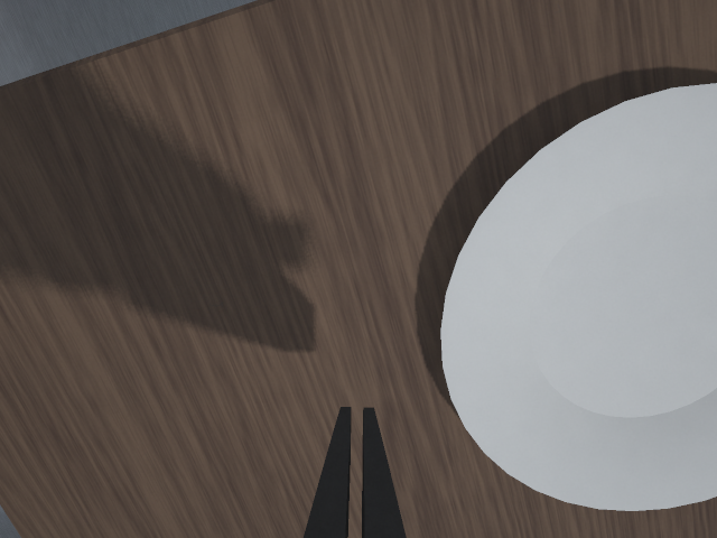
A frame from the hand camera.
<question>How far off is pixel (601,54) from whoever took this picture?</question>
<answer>14.0 centimeters</answer>
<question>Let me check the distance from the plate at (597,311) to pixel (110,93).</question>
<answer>17.1 centimeters</answer>
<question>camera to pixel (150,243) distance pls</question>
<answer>15.8 centimeters</answer>
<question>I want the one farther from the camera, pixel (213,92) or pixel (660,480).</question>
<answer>pixel (660,480)</answer>
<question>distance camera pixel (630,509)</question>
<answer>17.2 centimeters</answer>
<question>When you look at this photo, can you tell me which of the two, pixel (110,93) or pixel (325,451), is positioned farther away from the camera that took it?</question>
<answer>pixel (325,451)</answer>
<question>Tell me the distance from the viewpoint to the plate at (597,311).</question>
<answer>16.0 centimeters</answer>
